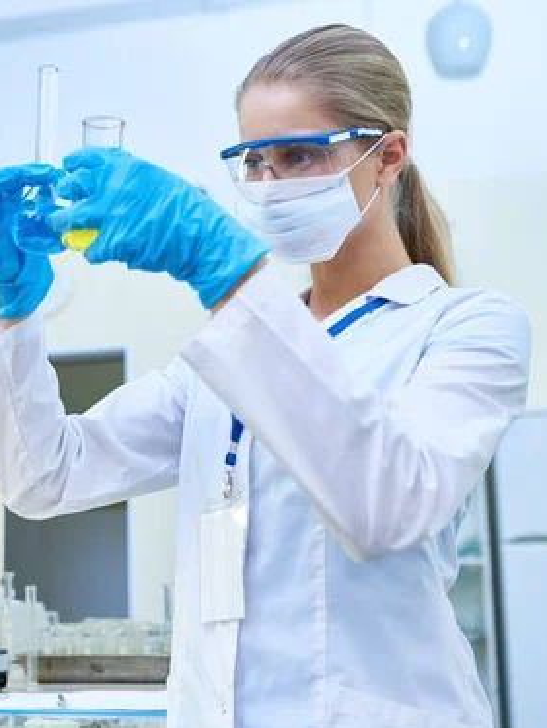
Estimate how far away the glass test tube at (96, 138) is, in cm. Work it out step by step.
Edge pixels: (105, 115), (81, 253)
Physical size: about 17.4 cm
Apparent size = sqrt((105 - 81)^2 + (253 - 115)^2) = 140 px
Focal length: about 1070 px
Depth = focal length * physical size / apparent size = 1070 * 17.4 / 140 = 133.0 cm
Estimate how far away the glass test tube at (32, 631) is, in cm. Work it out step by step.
Edge pixels: (31, 585), (31, 690)
Physical size: about 21.2 cm
Apparent size = 690 - 585 = 105 px
Depth = focal length * physical size / apparent size = 1070 * 21.2 / 105 = 216.0 cm
